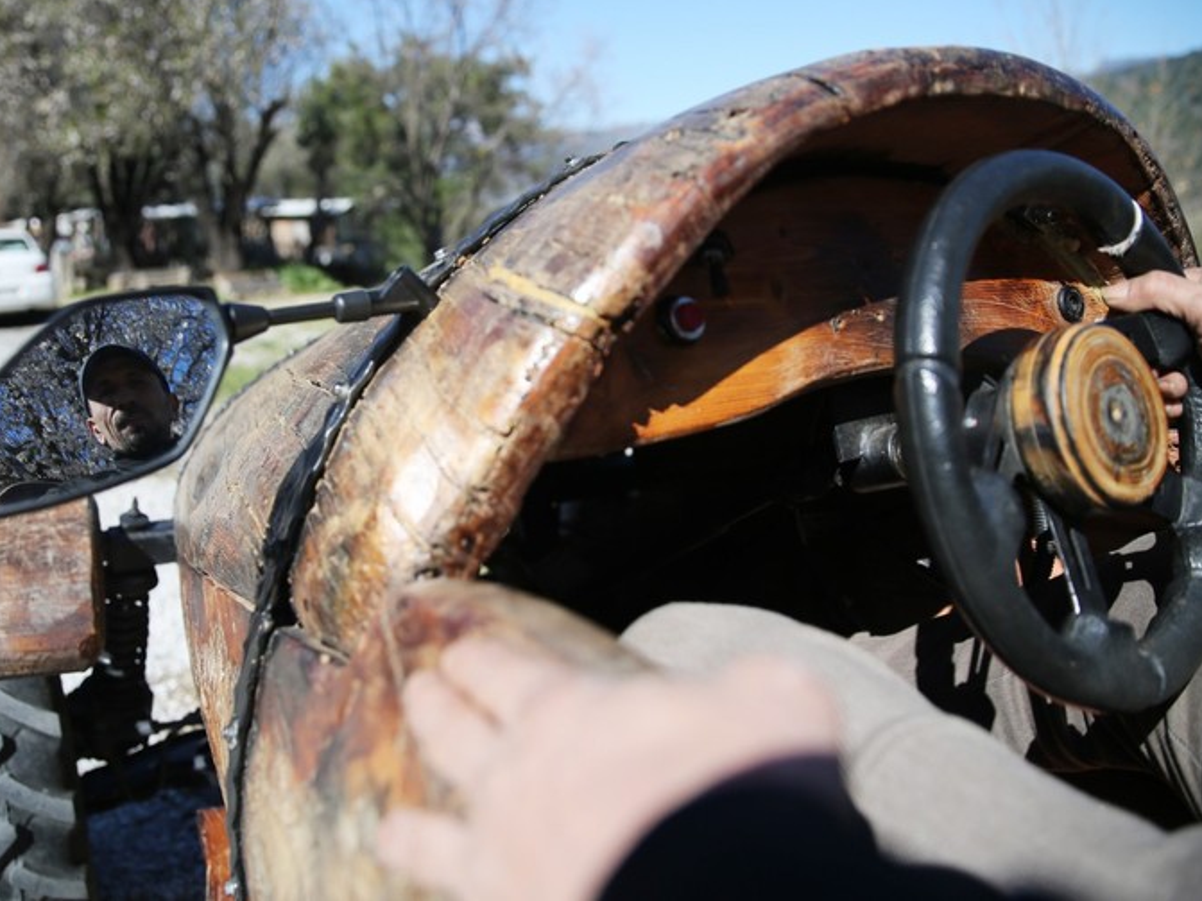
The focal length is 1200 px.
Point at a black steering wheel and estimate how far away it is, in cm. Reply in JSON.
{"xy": [1063, 452], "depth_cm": 71.3}
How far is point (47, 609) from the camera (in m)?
1.03
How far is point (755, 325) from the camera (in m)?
0.80
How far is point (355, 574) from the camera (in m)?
0.67
